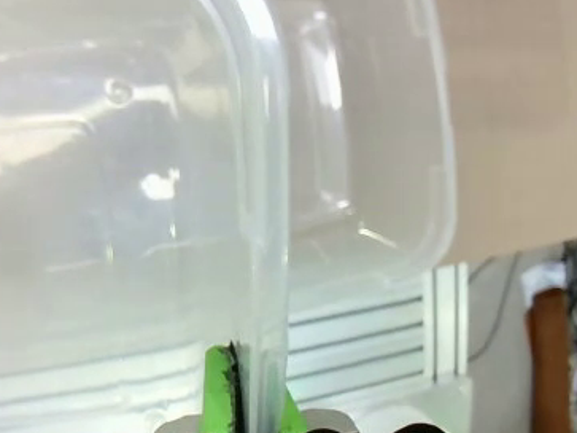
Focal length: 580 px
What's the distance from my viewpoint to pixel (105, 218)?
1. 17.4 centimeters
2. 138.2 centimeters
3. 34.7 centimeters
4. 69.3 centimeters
3. 34.7 centimeters
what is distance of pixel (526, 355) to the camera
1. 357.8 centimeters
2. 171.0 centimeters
2. 171.0 centimeters
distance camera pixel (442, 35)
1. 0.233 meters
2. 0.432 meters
2. 0.432 meters
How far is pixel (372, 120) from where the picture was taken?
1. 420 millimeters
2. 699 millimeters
1. 420 millimeters
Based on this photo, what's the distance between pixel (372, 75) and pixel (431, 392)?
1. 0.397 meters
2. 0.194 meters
1. 0.397 meters
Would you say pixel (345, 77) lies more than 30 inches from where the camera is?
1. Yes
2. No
2. No
